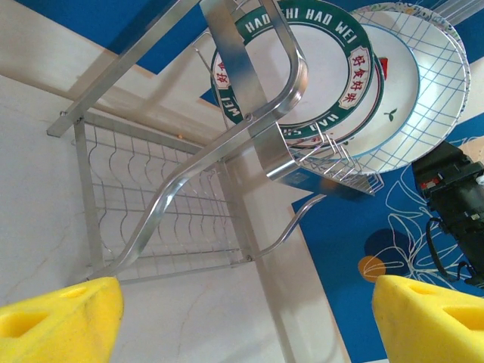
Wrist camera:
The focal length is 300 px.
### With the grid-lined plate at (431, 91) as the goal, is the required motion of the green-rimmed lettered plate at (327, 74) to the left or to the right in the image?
Right

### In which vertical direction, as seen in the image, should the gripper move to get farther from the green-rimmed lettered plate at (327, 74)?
Down

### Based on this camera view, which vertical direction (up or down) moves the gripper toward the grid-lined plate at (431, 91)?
Up

